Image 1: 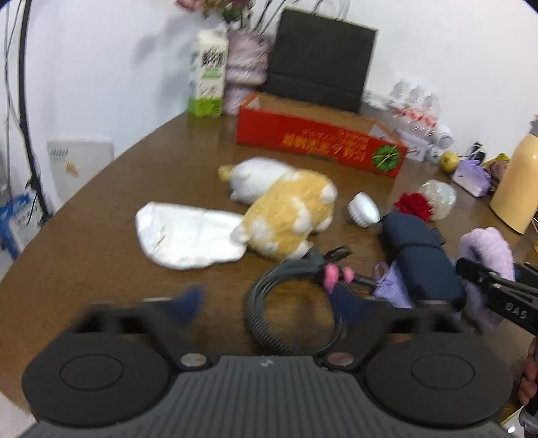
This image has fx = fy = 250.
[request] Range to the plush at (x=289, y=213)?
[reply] 19.6 centimeters
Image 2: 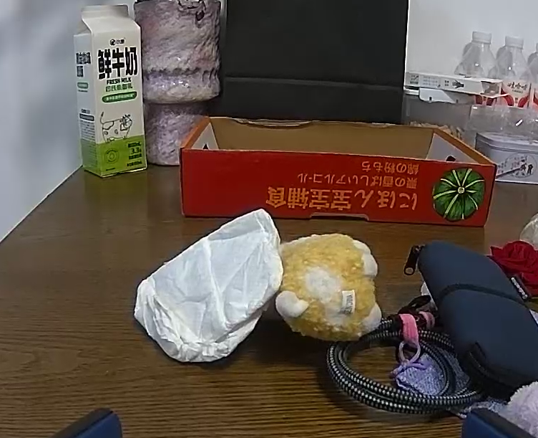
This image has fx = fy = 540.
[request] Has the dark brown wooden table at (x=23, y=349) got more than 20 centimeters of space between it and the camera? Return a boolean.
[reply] true
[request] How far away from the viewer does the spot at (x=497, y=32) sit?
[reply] 81.7 centimeters
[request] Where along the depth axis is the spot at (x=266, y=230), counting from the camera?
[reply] 29.9 centimeters
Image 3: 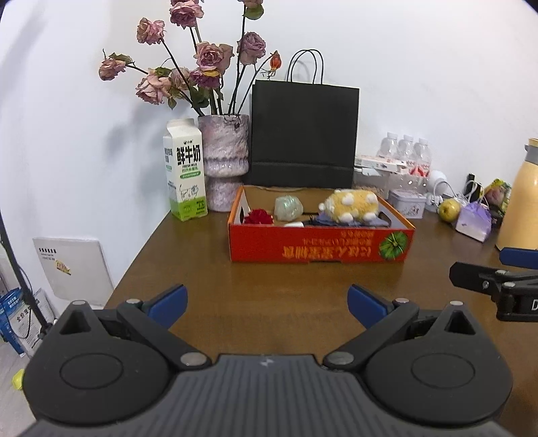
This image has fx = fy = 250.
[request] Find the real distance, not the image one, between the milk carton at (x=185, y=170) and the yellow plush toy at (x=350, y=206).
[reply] 35.6 centimeters
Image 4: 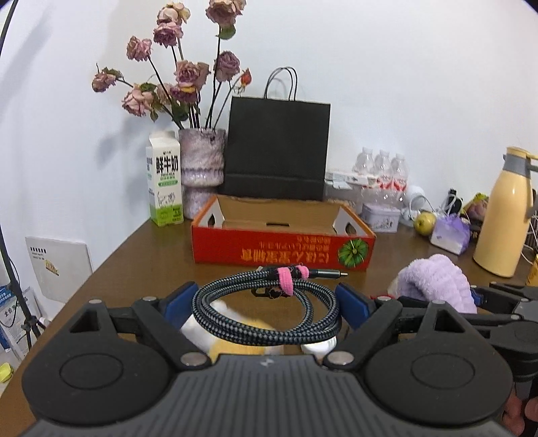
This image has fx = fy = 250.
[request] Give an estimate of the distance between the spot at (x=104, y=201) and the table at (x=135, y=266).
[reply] 48.3 centimeters
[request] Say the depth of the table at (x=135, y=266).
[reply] 40.6 centimeters
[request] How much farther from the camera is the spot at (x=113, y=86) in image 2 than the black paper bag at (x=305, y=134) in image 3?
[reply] 11.7 centimeters
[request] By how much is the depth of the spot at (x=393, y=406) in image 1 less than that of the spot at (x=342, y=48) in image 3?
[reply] 52.0 centimeters
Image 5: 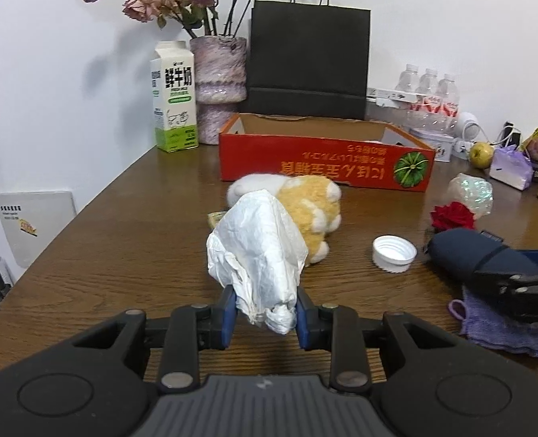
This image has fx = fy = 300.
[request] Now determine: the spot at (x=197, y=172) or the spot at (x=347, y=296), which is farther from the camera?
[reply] the spot at (x=197, y=172)
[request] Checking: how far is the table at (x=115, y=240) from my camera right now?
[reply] 28.0 centimeters
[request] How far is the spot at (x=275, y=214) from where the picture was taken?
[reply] 15.3 centimeters
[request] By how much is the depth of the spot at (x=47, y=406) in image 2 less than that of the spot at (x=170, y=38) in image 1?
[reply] 32.1 centimeters
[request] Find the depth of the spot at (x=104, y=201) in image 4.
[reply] 73.0 centimeters
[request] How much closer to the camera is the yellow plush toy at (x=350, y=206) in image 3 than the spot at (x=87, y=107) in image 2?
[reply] 28.3 centimeters
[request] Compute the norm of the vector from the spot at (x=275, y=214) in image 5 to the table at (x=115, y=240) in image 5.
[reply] 20.9 centimeters
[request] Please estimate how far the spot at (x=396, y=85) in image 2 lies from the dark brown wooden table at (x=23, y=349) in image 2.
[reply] 60.1 centimeters
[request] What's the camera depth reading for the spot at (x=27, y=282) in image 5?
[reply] 20.7 centimeters
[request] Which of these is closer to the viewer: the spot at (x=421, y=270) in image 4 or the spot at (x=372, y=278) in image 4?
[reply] the spot at (x=421, y=270) in image 4
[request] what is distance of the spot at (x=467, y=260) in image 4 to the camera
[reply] 49.1 centimeters
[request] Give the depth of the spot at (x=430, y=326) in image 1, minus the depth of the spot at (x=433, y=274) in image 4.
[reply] -9.0 centimeters
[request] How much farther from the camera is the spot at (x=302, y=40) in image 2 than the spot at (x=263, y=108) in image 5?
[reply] 11.3 centimeters
